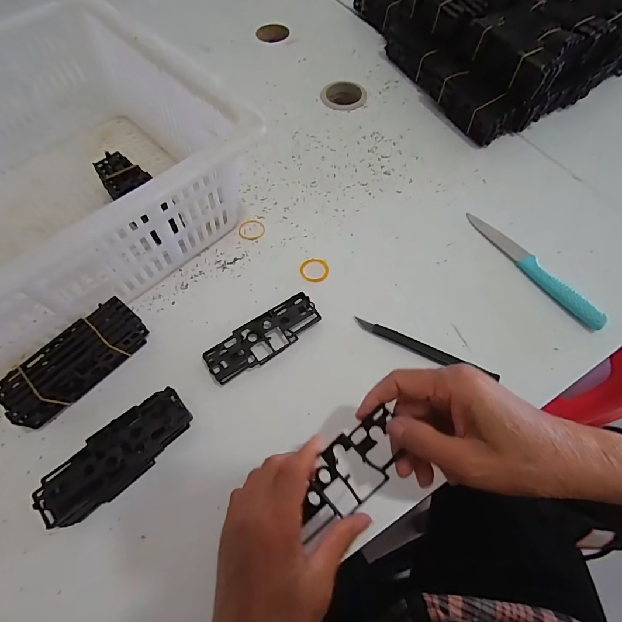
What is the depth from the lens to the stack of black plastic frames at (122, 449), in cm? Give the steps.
Edges: (42, 519), (182, 401)
Actual size parallel to the image plane ≈ 15.8 cm
Apparent size = sqrt((182 - 42)^2 + (519 - 401)^2) = 183 px
Focal length ≈ 360 px
Depth = focal length * actual size / apparent size = 360 * 15.8 / 183 = 31.1 cm
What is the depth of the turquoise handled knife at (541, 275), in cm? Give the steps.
Edges: (466, 214), (603, 327)
Actual size parallel to the image plane ≈ 19.6 cm
Apparent size = sqrt((603 - 466)^2 + (327 - 214)^2) = 178 px
Depth = focal length * actual size / apparent size = 360 * 19.6 / 178 = 39.6 cm
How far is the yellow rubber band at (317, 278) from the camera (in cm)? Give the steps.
Edges: (299, 270), (329, 270)
Actual size parallel to the image plane ≈ 3.4 cm
Apparent size = 329 - 299 = 30 px
Depth = focal length * actual size / apparent size = 360 * 3.4 / 30 = 40.8 cm
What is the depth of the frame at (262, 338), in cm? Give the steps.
Edges: (208, 369), (315, 306)
Actual size parallel to the image plane ≈ 12.8 cm
Apparent size = sqrt((315 - 208)^2 + (369 - 306)^2) = 124 px
Depth = focal length * actual size / apparent size = 360 * 12.8 / 124 = 37.2 cm
